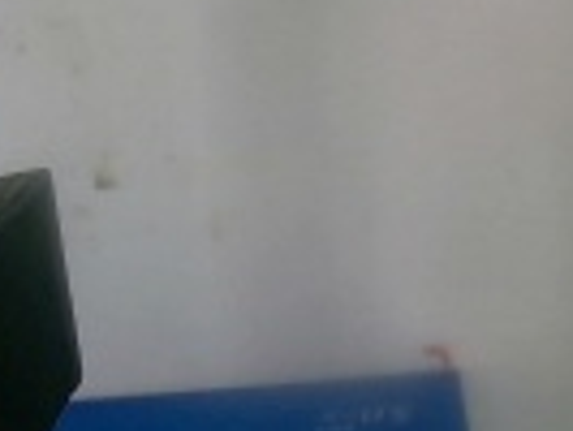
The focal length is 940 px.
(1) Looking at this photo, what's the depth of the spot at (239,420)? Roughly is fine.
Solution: 13 inches.
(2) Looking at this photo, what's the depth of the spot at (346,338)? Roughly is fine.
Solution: 14 inches.
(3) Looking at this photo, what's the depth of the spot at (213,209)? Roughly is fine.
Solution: 13 inches.
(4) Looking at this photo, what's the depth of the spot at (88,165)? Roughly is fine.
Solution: 13 inches.
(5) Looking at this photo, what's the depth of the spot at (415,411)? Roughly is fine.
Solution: 13 inches.
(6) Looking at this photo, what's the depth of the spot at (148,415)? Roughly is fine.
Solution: 14 inches.
